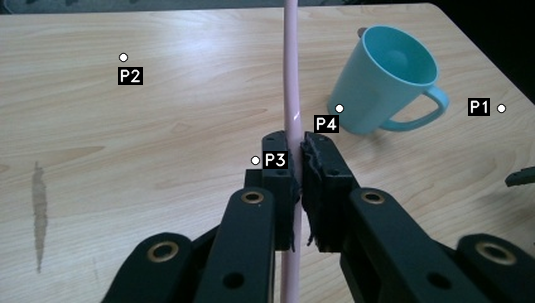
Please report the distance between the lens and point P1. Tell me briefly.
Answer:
Roughly 46.4 cm from the viewpoint.
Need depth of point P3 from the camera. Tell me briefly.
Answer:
It's roughly 28.8 cm from the lens.
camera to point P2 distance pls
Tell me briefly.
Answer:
Estimated at 31.1 cm.
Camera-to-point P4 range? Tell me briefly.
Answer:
Approximately 32.7 cm.
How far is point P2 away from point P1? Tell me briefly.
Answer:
Approximately 58.9 cm.
